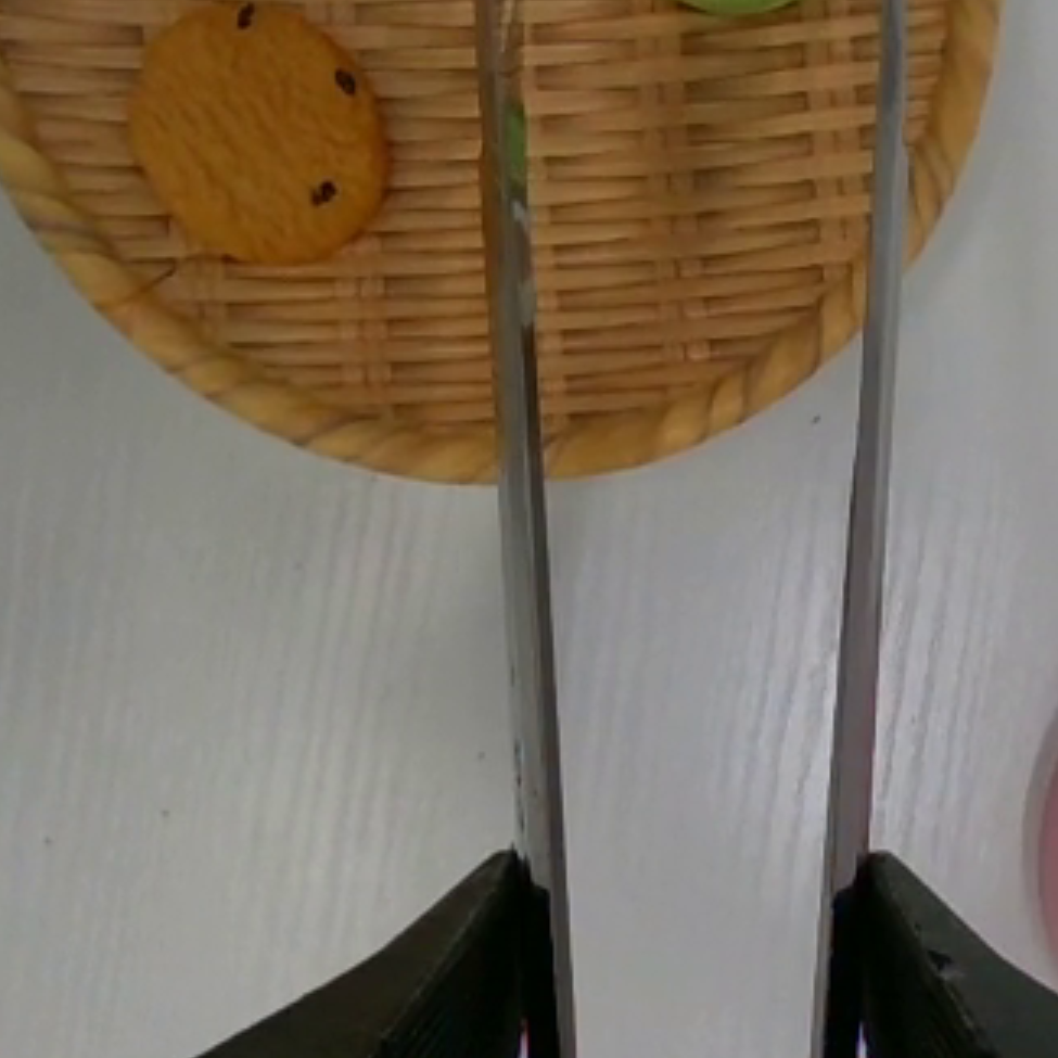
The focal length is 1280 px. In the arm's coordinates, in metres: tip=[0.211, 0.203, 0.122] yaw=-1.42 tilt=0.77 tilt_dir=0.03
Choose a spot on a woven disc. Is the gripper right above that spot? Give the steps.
Woven disc: at (701, 144)
Going straight down, the gripper lands at: (626, 739)
Offset right in the picture: about 0.012 m
Offset up in the picture: about 0.110 m
Picture right, in the arm's axes = (cos(yaw), sin(yaw)) = (cos(-1.42), sin(-1.42)) = (0.150, -0.989)
Picture up, in the arm's axes = (-sin(yaw), cos(yaw)) = (0.989, 0.150)
Move = offset right * picture right + offset up * picture up = 0.012 * (0.150, -0.989) + 0.110 * (0.989, 0.150) = (0.111, 0.005) m
New position = tip + move = (0.211, 0.203) + (0.111, 0.005) = (0.322, 0.208) m
Distance to move = sqrt(0.111^2 + 0.005^2) = 0.111 m
Lined up (within 0.02 m)? 0.111 >= 0.02, so no
